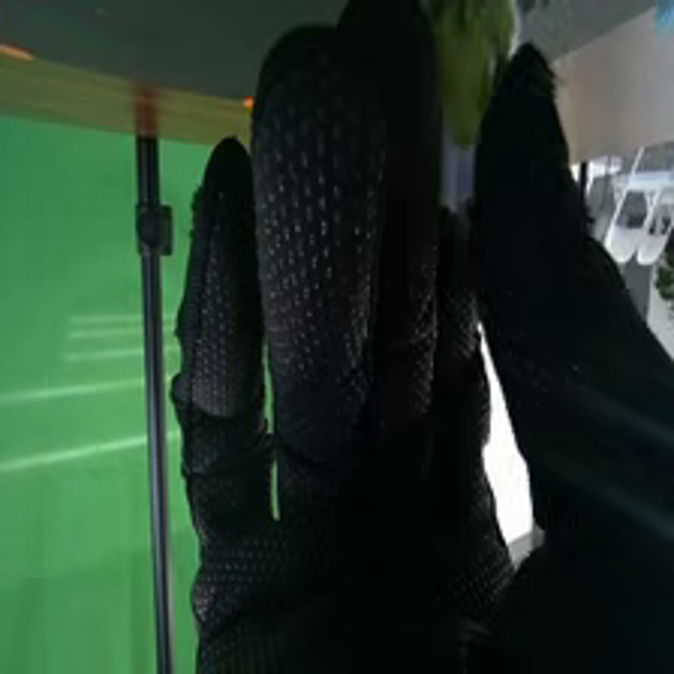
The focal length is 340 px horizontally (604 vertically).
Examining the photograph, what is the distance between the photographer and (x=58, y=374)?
1039 millimetres

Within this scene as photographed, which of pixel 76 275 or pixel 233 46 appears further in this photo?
pixel 76 275

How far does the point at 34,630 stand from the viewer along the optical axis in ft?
3.513

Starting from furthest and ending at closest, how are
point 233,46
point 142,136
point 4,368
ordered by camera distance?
point 4,368, point 142,136, point 233,46

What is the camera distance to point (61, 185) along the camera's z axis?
3.281ft

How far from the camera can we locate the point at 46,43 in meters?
0.206

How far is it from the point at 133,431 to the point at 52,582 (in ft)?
1.138

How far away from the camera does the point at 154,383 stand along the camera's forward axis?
0.384 m

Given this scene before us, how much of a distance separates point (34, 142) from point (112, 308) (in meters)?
0.322

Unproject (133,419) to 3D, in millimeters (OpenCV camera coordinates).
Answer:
(-700, 162, 1145)

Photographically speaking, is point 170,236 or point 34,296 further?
point 34,296

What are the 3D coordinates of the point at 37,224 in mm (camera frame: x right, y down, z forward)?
(-887, -183, 986)

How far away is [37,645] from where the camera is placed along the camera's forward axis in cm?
107.9

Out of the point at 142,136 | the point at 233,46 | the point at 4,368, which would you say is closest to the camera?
the point at 233,46

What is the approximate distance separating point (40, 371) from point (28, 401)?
58 mm

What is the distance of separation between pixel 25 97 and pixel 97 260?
93.4cm

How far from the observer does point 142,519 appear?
1.192 m

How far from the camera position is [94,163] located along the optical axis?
1.026m

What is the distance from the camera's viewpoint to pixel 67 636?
1.113m

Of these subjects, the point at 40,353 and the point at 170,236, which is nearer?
the point at 170,236

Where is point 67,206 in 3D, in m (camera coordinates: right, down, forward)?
(-0.818, -0.217, 1.010)

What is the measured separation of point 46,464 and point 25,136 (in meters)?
0.550

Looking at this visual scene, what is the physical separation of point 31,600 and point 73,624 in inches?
4.91
